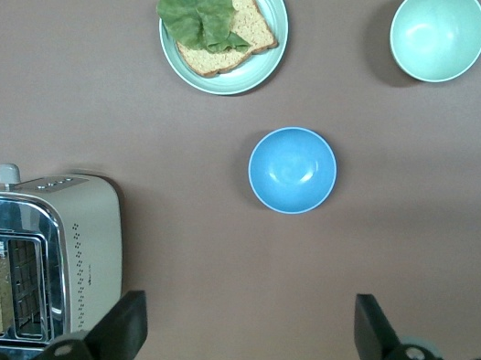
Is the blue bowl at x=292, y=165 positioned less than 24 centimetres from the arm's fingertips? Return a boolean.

false

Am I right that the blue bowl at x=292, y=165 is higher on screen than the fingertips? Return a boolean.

true

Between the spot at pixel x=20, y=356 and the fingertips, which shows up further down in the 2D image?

the spot at pixel x=20, y=356

